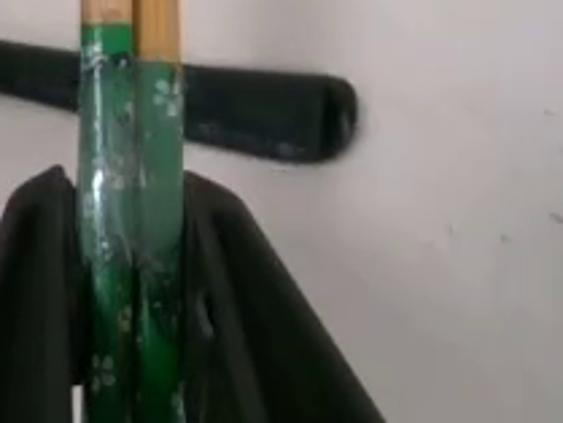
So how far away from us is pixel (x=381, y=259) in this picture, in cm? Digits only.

19.1

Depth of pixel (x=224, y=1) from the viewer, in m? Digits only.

0.192

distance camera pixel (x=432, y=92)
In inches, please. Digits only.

7.7

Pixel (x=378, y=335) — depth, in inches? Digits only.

7.5

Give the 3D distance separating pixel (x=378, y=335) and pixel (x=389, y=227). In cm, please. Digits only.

2.2

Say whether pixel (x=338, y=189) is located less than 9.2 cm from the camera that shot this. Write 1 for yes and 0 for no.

0

